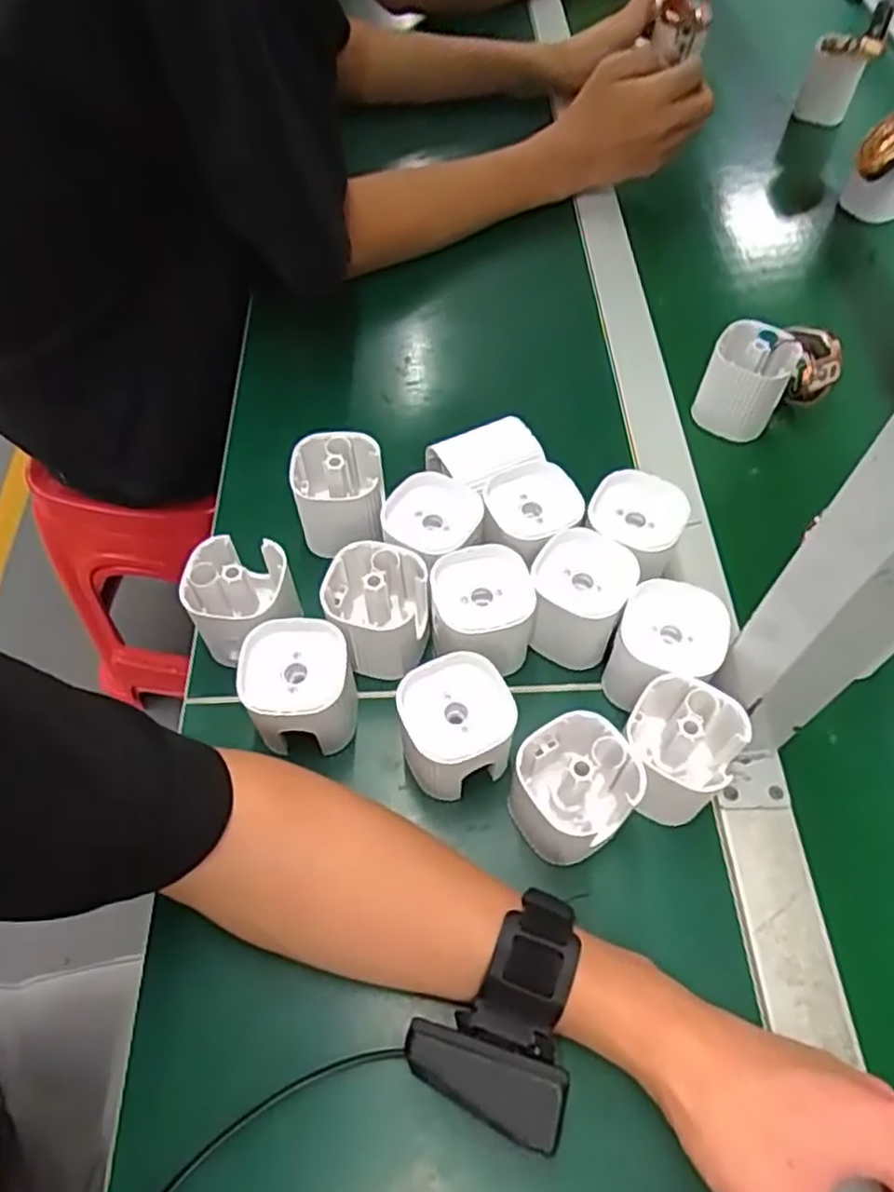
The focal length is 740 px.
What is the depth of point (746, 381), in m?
0.507
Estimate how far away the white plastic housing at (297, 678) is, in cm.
40.3
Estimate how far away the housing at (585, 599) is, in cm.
43.0
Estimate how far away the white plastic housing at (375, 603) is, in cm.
42.8
